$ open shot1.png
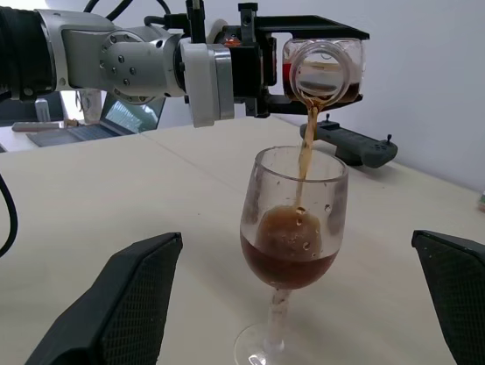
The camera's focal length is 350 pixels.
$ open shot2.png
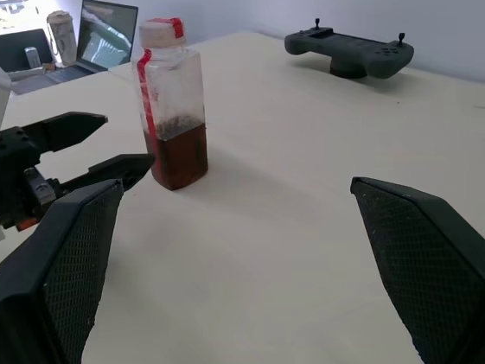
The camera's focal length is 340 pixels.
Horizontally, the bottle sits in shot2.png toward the left.
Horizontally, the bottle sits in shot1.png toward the right.
